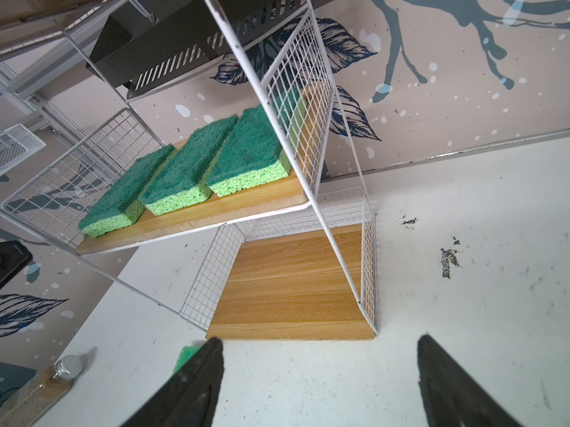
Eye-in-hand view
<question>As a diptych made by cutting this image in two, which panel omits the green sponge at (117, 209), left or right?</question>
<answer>right</answer>
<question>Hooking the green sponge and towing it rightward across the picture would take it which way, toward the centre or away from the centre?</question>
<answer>toward the centre</answer>
